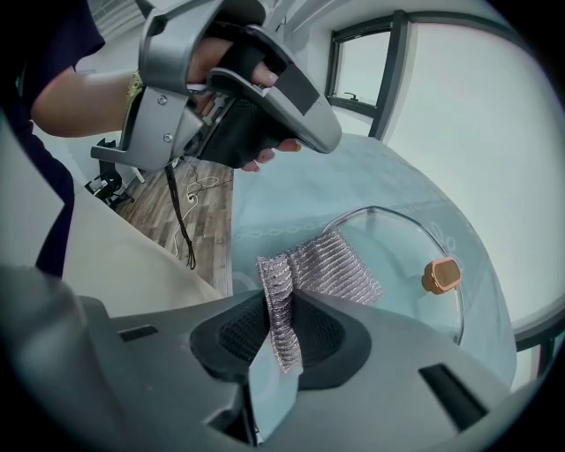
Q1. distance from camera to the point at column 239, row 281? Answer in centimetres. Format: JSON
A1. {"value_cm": 14.8}

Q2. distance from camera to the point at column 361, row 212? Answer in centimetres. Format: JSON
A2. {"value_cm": 22.5}

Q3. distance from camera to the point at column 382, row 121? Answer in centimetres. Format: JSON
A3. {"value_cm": 73.0}

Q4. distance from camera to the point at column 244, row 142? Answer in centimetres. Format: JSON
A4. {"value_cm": 10.2}

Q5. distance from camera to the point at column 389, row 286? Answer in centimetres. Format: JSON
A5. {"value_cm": 14.2}

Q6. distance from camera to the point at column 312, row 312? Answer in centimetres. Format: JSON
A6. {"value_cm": 7.5}

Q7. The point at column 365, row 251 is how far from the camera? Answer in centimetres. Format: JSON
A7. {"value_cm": 17.7}

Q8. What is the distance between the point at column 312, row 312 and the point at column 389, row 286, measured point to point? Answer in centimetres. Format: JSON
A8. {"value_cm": 14.9}

